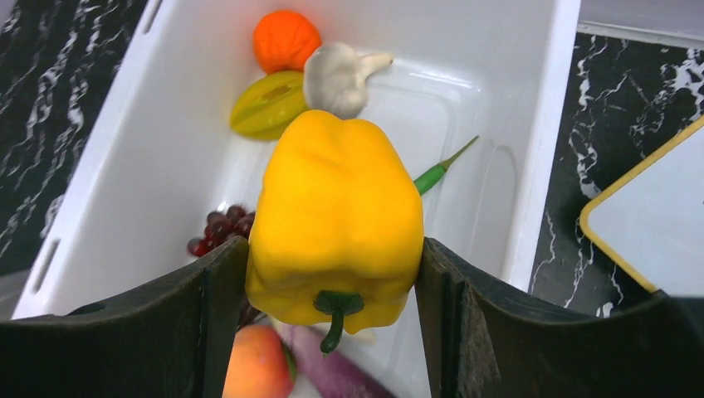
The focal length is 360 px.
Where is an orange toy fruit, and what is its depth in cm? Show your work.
Pixel: (286, 36)
Edges: (253, 43), (320, 39)
Size in the image = √((320 − 253)² + (43 − 39)²) = 67 px
Physical size ≈ 6.9 cm
Distance from the camera = focal length × physical size ÷ size in the image = 360 × 6.9 ÷ 67 = 37.1 cm
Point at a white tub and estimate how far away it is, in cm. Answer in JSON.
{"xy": [472, 82], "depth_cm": 38.1}
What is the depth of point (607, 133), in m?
0.358
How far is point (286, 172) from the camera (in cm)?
12.3
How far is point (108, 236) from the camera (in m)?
0.279
